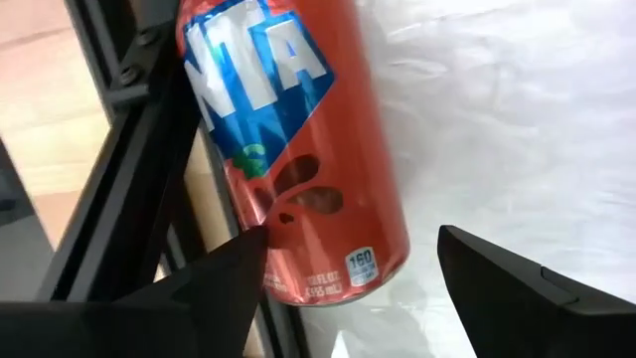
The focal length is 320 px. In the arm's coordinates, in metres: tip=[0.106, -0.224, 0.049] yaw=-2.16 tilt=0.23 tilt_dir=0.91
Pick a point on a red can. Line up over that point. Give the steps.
Red can: pixel (297, 149)
Where the gripper would land: (350, 238)
Offset right in the image: about -0.015 m
Offset up in the image: about 0.032 m
Image right, in the arm's axes = (cos(yaw), sin(yaw)) = (cos(-2.16), sin(-2.16)) = (-0.556, -0.831)
Image up, in the arm's axes = (-sin(yaw), cos(yaw)) = (0.831, -0.556)
Move = offset right * image right + offset up * image up = -0.015 * (-0.556, -0.831) + 0.032 * (0.831, -0.556) = (0.035, -0.005) m
Target = tip + move = (0.106, -0.224) + (0.035, -0.005) = (0.141, -0.229) m
Distance to move = sqrt(0.035^2 + (-0.005)^2) = 0.035 m
Already lined up (within 0.02 m)? 0.035 >= 0.02, so no
